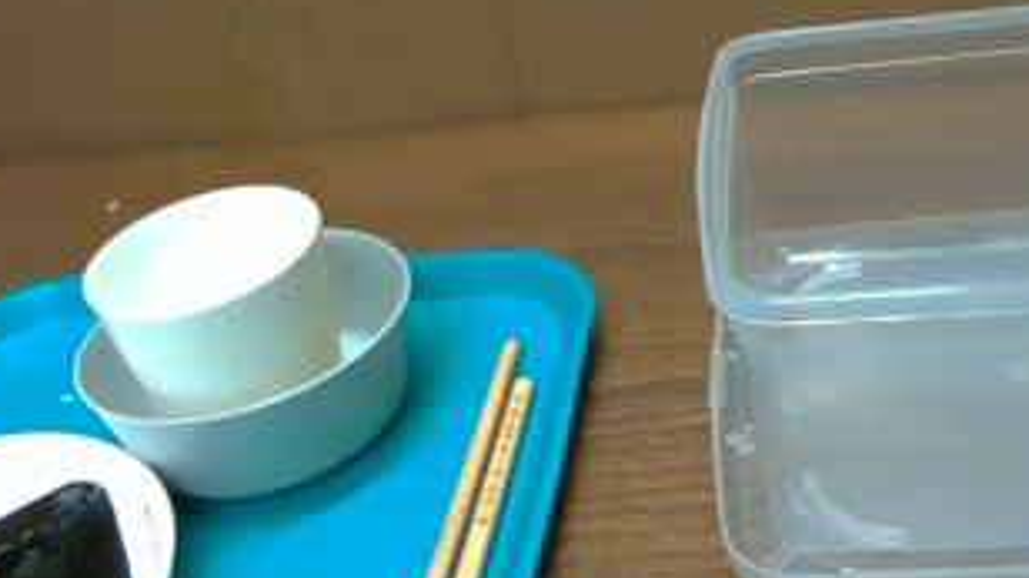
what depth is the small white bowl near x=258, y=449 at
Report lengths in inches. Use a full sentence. From where the picture was taken, the small white bowl near x=258, y=449 is about 14.3in away.
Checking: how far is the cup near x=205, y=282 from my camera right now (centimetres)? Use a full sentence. From the lens, the cup near x=205, y=282 is about 36.9cm away.
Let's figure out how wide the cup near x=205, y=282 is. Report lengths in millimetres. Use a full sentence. Measured across, the cup near x=205, y=282 comes to 72mm.
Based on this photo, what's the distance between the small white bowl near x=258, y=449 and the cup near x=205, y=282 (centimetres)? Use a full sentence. The small white bowl near x=258, y=449 and the cup near x=205, y=282 are 5.9cm apart.
